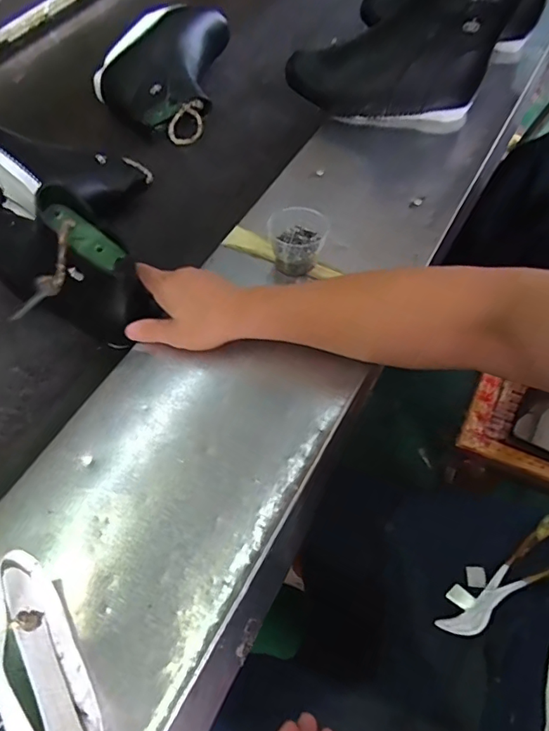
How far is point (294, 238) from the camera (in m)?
0.535
